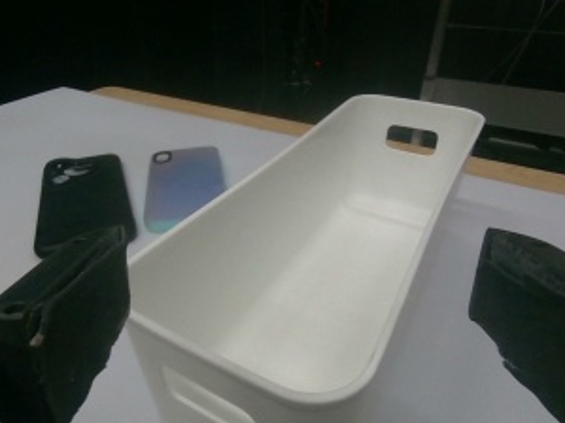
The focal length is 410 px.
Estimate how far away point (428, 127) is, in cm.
32.2
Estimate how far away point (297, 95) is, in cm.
190.2
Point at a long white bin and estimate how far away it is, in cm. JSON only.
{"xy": [303, 274], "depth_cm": 29.4}
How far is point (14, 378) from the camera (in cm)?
6.2
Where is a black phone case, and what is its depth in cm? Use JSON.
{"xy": [84, 201], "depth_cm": 36.5}
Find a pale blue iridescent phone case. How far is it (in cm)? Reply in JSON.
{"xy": [182, 187], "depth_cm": 39.5}
